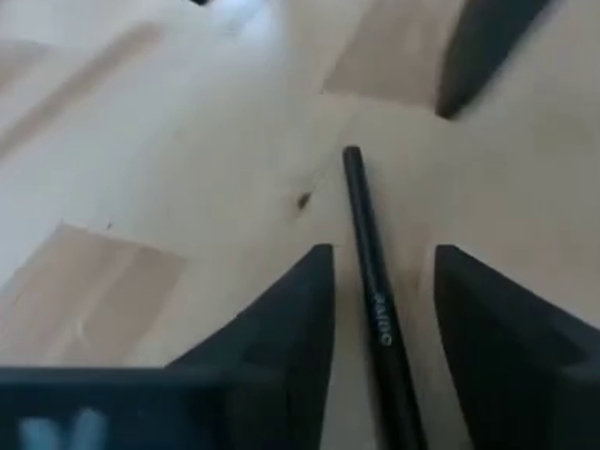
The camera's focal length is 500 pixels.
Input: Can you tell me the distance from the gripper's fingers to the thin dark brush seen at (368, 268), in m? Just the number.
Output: 0.005
